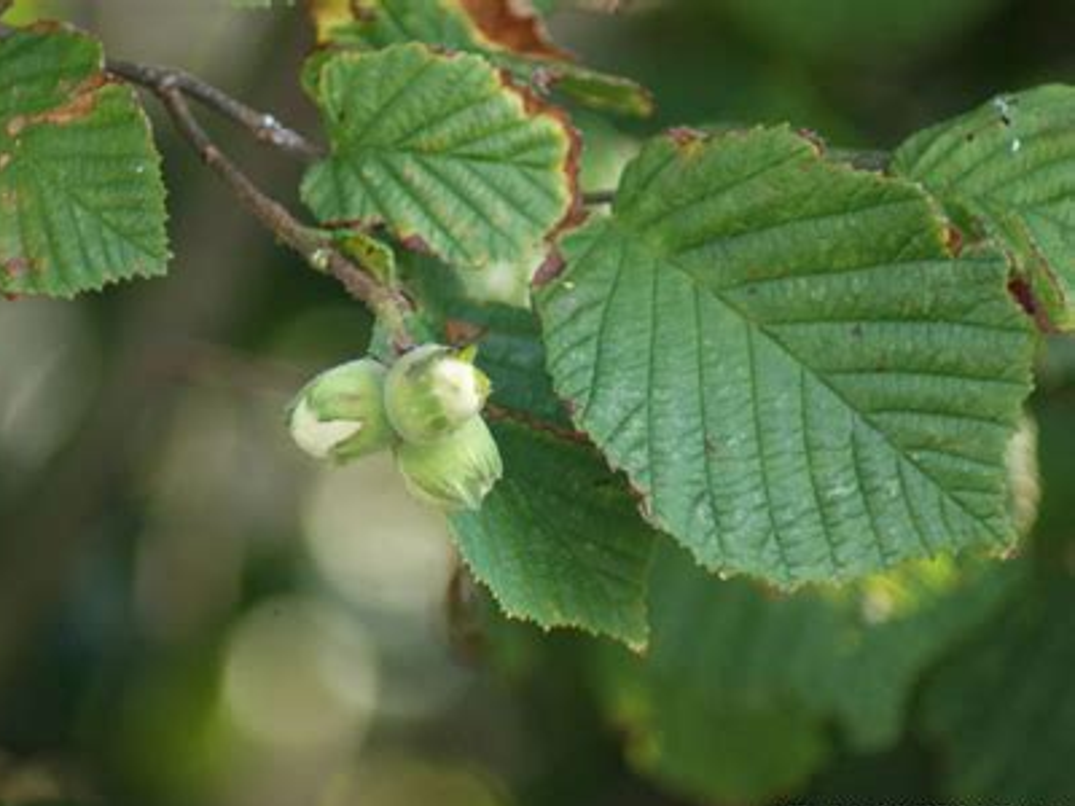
Measured across, the green leaf seen at 791,361 comes to 0.075 metres.
Taking depth into account, the twig seen at 291,227 and the green leaf seen at 791,361 are 0.095 metres apart.
The span of the twig seen at 291,227 along its longest direction is 0.061 metres.
The true width of the twig seen at 291,227 is 0.004 metres.
Measured across, the green hazelnut seen at 434,393 comes to 0.016 metres.
